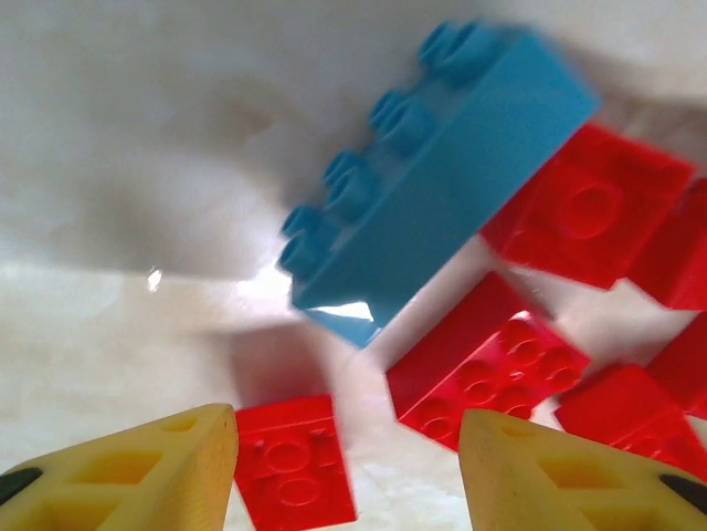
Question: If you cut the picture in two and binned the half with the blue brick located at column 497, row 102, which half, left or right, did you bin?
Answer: right

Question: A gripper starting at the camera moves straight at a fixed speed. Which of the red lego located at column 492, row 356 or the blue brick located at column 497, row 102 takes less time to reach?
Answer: the blue brick

